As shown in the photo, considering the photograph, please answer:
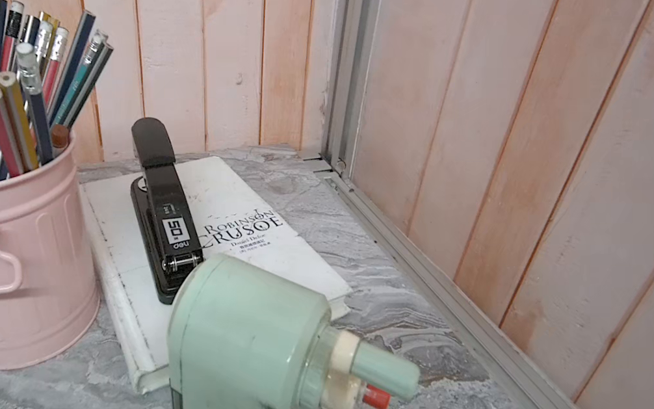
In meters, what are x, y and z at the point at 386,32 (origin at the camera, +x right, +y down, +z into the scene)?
(0.054, -0.162, 0.467)

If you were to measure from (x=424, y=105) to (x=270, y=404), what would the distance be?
329mm

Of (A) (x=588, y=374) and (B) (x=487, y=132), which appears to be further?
(B) (x=487, y=132)

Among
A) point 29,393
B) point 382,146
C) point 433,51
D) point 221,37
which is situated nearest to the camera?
point 29,393

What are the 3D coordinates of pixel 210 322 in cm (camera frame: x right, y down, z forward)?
(-5.0, 4.6, 17.7)

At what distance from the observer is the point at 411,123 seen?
45.5cm

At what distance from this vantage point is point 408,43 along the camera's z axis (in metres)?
0.444

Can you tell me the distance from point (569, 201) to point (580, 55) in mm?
86

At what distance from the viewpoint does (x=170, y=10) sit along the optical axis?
0.422 m

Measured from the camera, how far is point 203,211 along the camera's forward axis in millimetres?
354

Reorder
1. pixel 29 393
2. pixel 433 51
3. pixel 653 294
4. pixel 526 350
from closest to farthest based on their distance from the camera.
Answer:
1. pixel 29 393
2. pixel 653 294
3. pixel 526 350
4. pixel 433 51

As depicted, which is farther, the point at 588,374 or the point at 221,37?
the point at 221,37

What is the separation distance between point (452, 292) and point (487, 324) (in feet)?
0.117

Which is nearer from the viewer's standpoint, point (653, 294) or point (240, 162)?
point (653, 294)

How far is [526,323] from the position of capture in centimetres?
36.3

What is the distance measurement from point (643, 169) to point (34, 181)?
330mm

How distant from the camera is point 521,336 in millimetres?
367

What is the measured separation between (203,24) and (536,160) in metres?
0.323

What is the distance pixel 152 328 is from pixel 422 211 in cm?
28.9

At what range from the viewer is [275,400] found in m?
0.170

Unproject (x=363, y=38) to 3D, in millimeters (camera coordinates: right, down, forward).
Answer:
(32, -164, 483)

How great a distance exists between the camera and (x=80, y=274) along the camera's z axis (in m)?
0.241

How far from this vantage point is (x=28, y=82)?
0.535 ft
